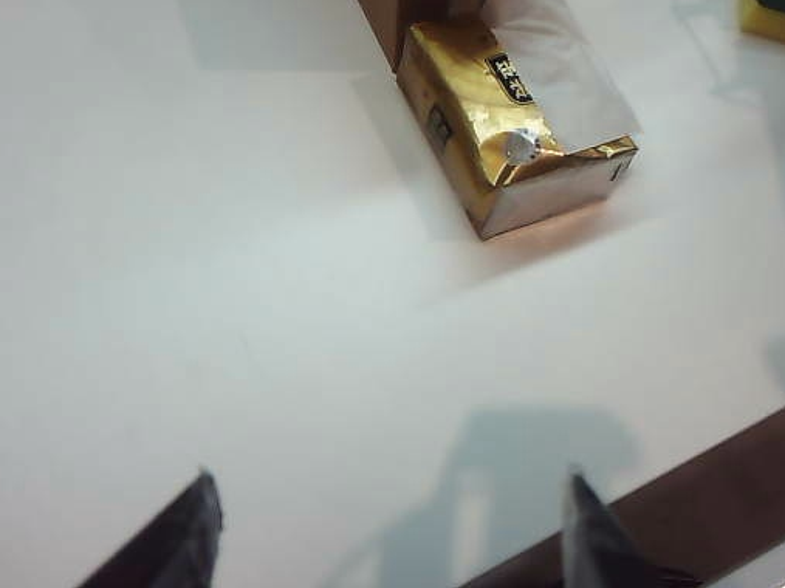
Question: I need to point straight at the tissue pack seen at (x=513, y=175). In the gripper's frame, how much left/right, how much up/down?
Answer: It's 0.037 metres to the right and 0.091 metres down in the gripper's frame.

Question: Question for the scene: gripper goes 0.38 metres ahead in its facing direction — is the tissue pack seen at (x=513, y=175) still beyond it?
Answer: nope

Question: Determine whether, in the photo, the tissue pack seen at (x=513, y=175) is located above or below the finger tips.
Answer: The tissue pack seen at (x=513, y=175) appears above the finger tips in the photo.

